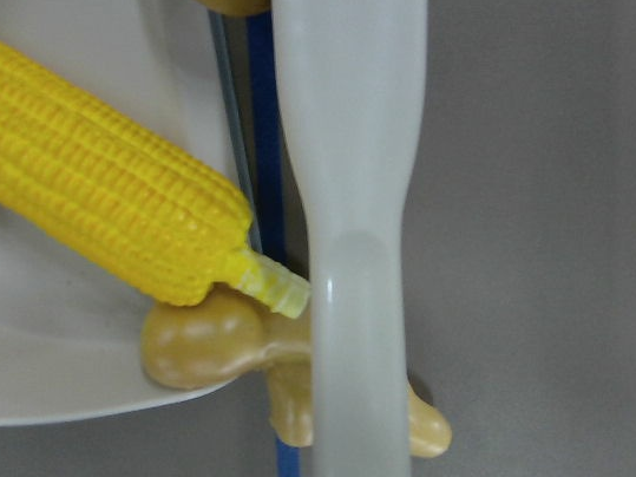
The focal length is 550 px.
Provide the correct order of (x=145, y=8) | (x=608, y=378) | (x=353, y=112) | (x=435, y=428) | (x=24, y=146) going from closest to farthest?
(x=353, y=112), (x=24, y=146), (x=145, y=8), (x=435, y=428), (x=608, y=378)

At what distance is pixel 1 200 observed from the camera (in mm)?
177

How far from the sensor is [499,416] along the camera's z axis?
9.75 inches

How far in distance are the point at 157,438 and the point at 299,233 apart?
0.12 m

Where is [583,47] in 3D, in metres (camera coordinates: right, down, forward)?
(0.103, -0.074, 0.211)

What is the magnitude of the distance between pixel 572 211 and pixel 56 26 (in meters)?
0.22

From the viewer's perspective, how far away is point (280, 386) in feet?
0.69

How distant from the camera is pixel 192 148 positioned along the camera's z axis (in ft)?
0.70

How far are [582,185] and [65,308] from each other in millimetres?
222

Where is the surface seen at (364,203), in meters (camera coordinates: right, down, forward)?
(0.010, -0.008, 0.122)

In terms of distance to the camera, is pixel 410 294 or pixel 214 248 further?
pixel 410 294

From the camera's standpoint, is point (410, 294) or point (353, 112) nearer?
point (353, 112)

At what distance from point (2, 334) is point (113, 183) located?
0.11 m

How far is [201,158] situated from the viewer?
0.702 ft

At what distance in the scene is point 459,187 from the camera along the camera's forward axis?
0.732 ft

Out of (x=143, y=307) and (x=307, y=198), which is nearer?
(x=307, y=198)

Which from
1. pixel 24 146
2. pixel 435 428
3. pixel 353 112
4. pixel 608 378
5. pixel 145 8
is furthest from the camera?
pixel 608 378

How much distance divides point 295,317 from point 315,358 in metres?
0.07

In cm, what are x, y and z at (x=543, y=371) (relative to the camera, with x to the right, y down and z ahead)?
(9.9, 5.8, 24.3)

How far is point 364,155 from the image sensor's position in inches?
4.78

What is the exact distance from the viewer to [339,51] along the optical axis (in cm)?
11.9

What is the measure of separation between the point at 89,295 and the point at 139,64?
98 mm

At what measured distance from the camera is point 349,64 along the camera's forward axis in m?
0.12
